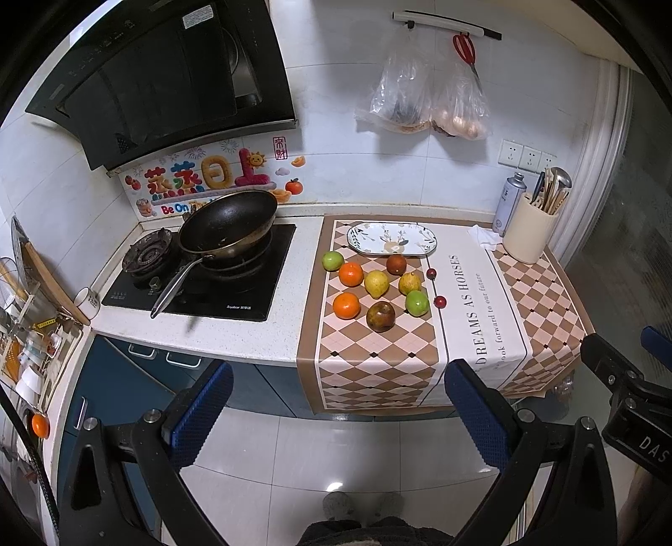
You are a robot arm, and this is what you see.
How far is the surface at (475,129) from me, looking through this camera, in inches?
20.6
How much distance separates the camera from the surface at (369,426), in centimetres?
106.6
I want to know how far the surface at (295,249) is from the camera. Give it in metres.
0.760
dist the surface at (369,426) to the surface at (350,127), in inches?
47.2
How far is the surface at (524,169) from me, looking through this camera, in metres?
0.660
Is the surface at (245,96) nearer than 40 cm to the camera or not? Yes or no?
No
